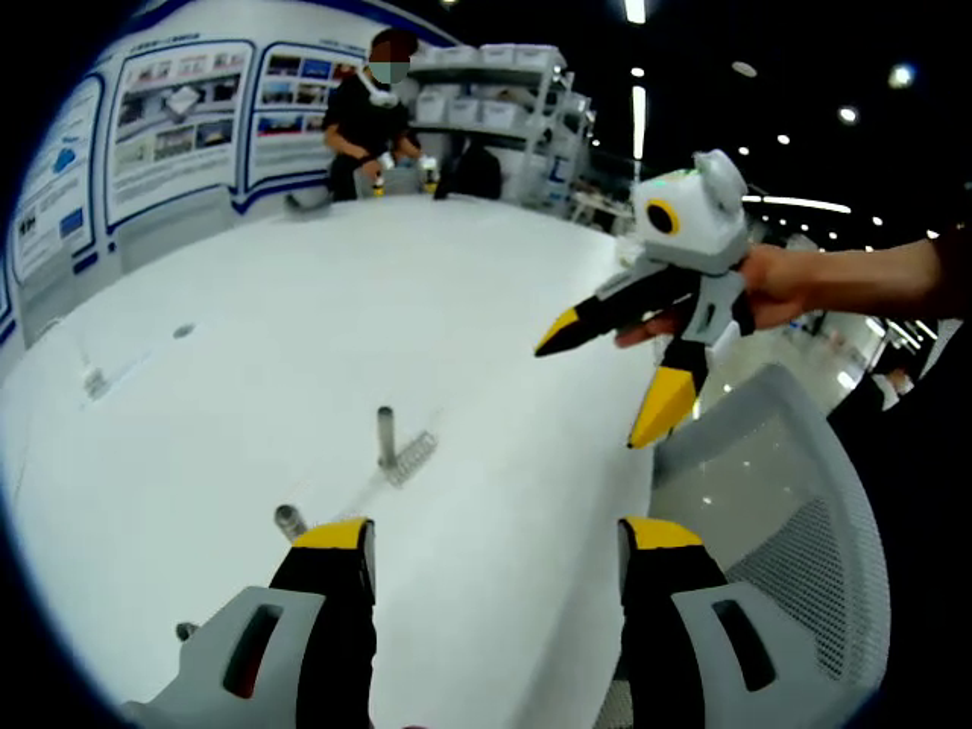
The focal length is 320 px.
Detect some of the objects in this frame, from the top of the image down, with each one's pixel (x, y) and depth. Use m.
- white storage bin: [432, 104], 1.925 m
- white storage bin: [463, 111], 1.937 m
- white storage bin: [495, 114], 1.883 m
- gray plastic basket: [397, 181], 1.381 m
- metal cylinder: [386, 429], 0.210 m
- metal cylinder: [287, 518], 0.132 m

